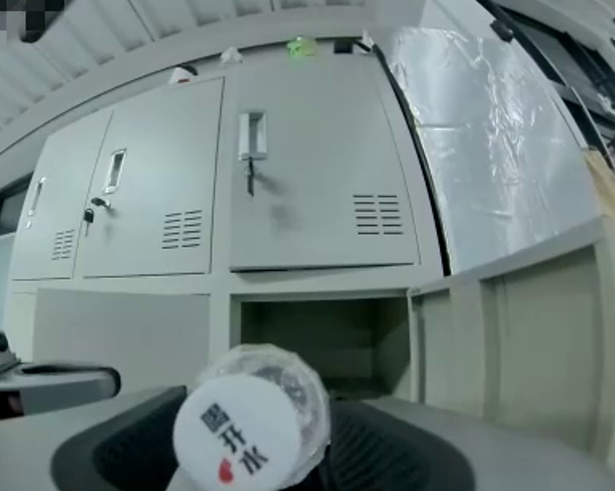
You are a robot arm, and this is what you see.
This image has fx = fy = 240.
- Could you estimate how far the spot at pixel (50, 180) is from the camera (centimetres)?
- 38.6 centimeters.
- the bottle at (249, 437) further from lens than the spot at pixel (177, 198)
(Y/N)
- N.
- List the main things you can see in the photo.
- There are grey metal cabinets with keys in their locks, a clear bottle with a white cap, black gripper pads and a shiny silver sheet.
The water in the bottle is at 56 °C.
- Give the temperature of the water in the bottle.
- 56 °C
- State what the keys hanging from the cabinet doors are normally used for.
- Locking and unlocking the doors
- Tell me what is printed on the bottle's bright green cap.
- The bottle's cap is white rather than green, and it has black Chinese characters and a red drop-shaped mark printed on it.
